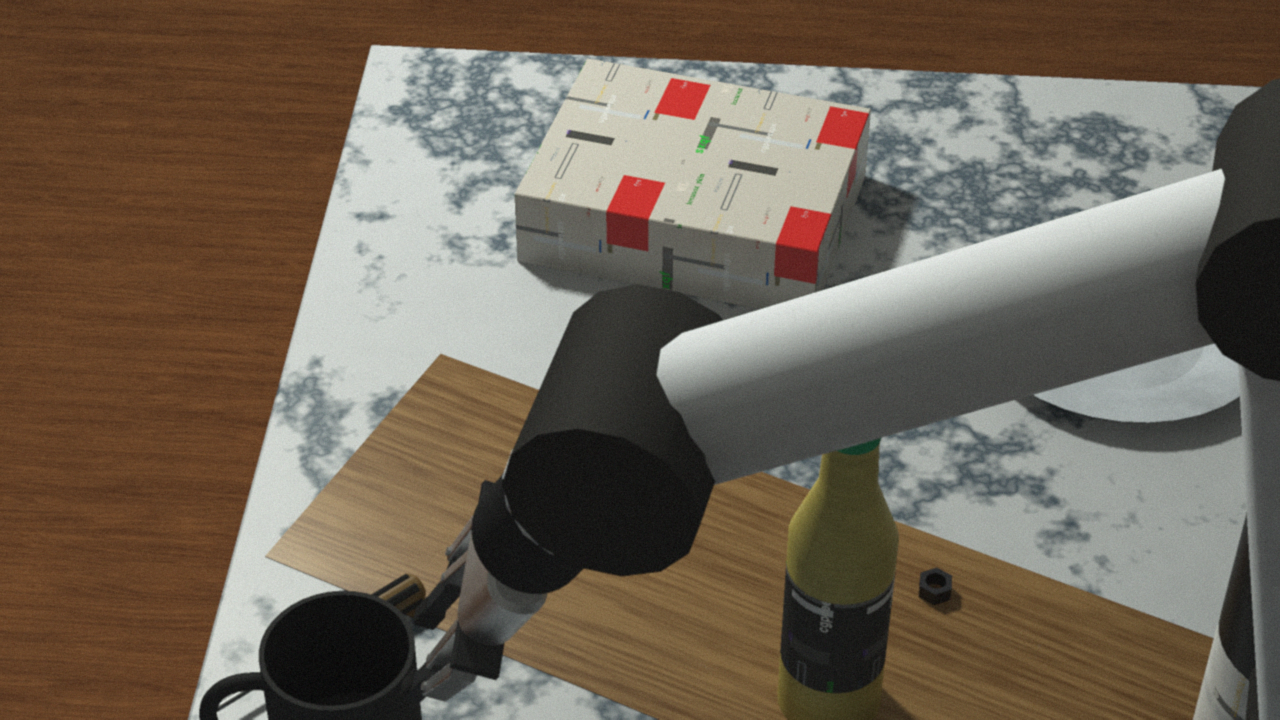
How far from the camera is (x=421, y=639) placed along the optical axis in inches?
55.50

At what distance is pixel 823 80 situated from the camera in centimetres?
182.5

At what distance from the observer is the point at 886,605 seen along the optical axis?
129.8 centimetres

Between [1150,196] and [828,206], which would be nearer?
[1150,196]

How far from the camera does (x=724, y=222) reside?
160.1 cm

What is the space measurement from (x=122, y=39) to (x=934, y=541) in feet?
6.893

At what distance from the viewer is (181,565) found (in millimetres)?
2563

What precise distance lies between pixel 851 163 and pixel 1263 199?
78.6 cm

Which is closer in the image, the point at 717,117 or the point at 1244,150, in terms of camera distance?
the point at 1244,150

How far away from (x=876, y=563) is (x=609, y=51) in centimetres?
208.0

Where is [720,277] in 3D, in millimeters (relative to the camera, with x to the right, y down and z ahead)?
(55, -56, 1619)

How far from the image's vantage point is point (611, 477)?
0.958 meters

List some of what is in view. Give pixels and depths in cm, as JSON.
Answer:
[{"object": "box", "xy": [693, 186], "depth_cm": 162.9}]

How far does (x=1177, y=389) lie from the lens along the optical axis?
1559mm

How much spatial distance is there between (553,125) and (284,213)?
1.382 m

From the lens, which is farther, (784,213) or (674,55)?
(674,55)

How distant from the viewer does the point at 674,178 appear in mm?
1636

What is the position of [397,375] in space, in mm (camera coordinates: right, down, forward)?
(-162, 10, 1578)
